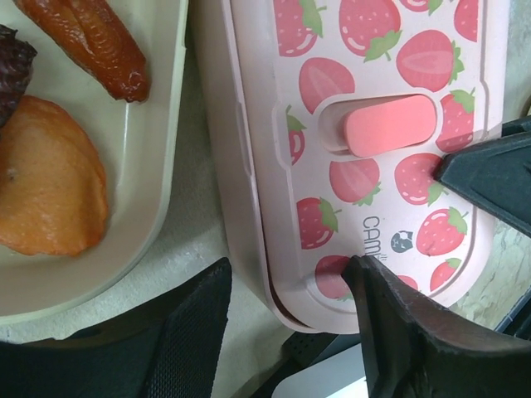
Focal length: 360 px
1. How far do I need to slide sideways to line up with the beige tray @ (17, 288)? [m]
Left by 0.083 meters.
